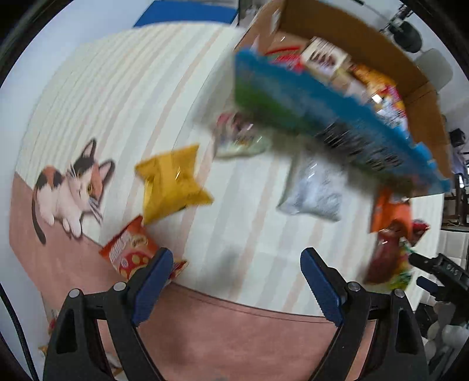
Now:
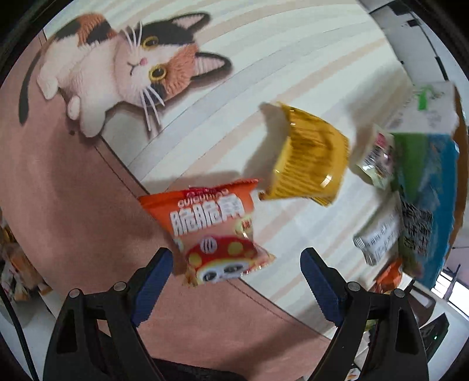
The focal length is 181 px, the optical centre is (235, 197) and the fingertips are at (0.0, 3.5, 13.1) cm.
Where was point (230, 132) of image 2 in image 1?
[128, 198]
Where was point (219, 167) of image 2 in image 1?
[131, 219]
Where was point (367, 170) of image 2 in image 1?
[226, 151]
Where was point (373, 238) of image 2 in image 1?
[299, 196]
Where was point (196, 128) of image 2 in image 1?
[114, 206]
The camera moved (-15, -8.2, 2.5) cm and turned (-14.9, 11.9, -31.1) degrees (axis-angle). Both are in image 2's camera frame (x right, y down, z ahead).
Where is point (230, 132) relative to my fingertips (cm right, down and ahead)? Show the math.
Same point in image 1: (128, 198)
Lens distortion: too large to triangulate
Depth ≈ 14.6 cm
Right of the camera ≈ -0.4 cm
Down from the camera ≈ -5.6 cm
Offset = (right, down, depth) - fingertips = (-0.4, -5.6, 14.6) - (0.0, 3.5, 13.1) = (-0.4, -9.1, 1.5) cm
If I closed now, would that point be between the fingertips? no
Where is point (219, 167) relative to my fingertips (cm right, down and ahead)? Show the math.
Same point in image 1: (131, 219)
Lens distortion: too large to triangulate
Depth ≈ 15.2 cm
Right of the camera = (x - centre x) · depth / focal length = (219 - 235) · 15.2 / 181 = -1.3 cm
Down from the camera = (y - centre y) · depth / focal length = (167 - 197) · 15.2 / 181 = -2.5 cm
Offset = (right, down, depth) - fingertips = (-1.3, -2.5, 15.2) - (0.0, 3.5, 13.1) = (-1.3, -6.0, 2.1) cm
If I closed now, would that point be between the fingertips? no
